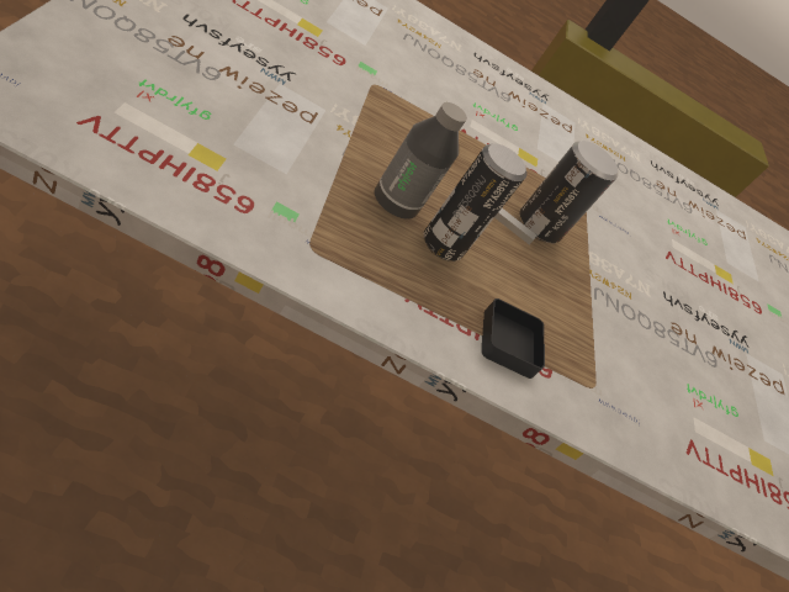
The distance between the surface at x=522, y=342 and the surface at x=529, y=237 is 17.8 centimetres.
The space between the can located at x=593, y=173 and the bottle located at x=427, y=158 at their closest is 15.5 centimetres.
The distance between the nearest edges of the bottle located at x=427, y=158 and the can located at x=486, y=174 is 2.0 centimetres.
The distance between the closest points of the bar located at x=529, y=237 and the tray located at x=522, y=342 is 14.8 centimetres.
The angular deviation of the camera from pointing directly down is 49°.
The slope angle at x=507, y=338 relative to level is 0°.
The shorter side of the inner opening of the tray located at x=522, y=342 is 6.1 centimetres.
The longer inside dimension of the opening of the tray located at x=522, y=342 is 7.0 centimetres.
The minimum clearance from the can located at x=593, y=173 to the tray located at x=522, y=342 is 16.5 centimetres.
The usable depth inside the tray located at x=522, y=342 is 1.8 centimetres.
